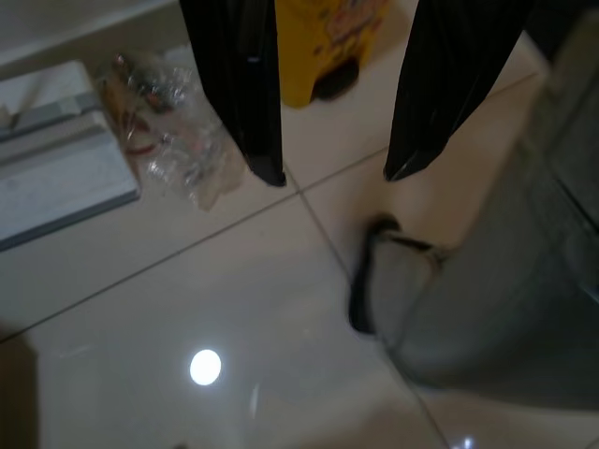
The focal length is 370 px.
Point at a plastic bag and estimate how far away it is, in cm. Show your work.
Location: (173, 133)
Opposite edges: (134, 53), (210, 207)
Size in the image = √((210 - 134)² + (207 - 53)²) = 172 px
Real size ≈ 25.5 cm
Distance from the camera = focal length · real size / size in the image = 370 · 25.5 / 172 = 54.9 cm
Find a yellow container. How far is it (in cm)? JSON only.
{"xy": [323, 33], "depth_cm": 46.5}
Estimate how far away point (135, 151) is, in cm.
55.7
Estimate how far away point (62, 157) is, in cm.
52.3
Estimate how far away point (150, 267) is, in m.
0.568
